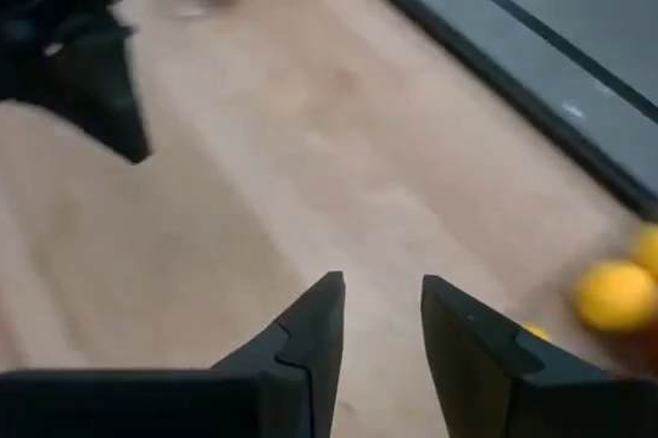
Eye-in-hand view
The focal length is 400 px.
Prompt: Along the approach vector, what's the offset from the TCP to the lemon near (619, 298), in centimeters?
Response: Roughly 17.2cm.

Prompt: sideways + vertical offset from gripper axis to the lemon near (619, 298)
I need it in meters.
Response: 0.199m to the right; 0.110m down.

